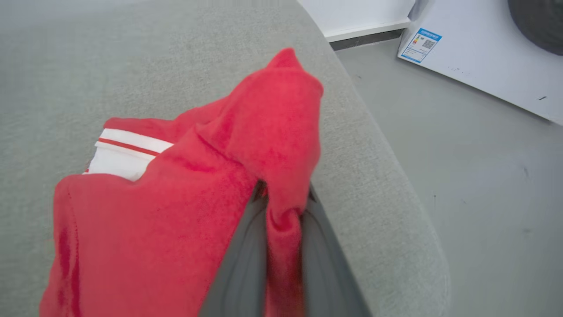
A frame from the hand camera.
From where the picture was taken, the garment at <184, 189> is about 15.0 cm away.
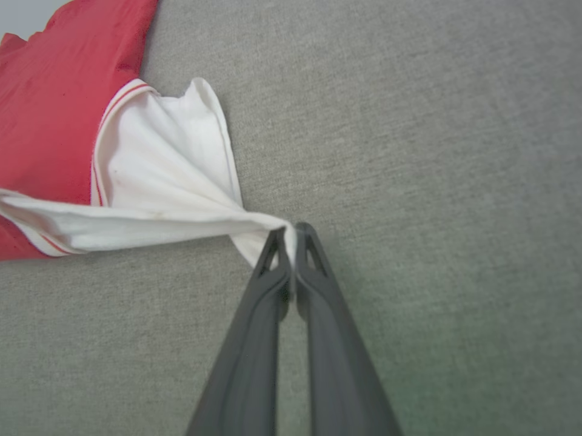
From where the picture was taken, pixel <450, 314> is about 9.8 cm away.
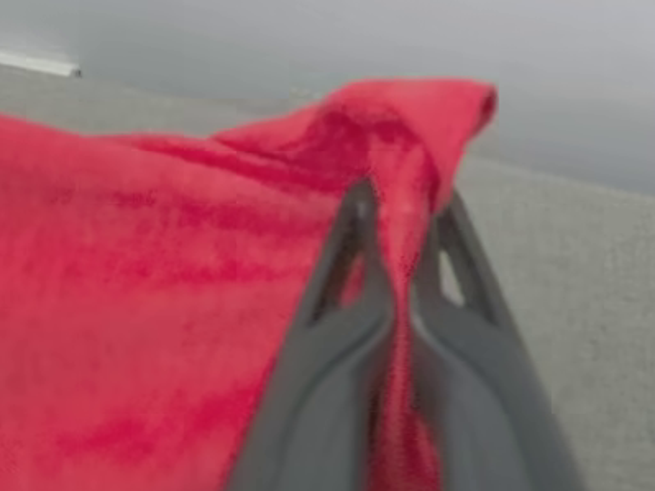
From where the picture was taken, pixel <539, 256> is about 35.8 cm away.
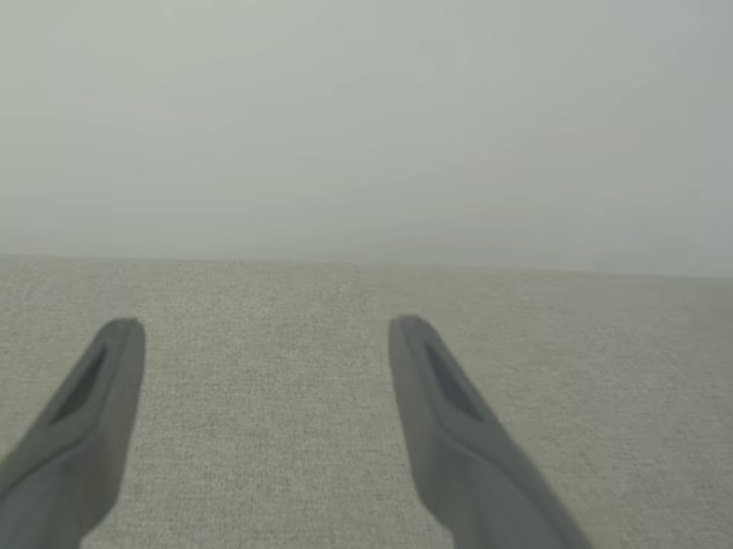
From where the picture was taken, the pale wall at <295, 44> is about 54.5 cm away.
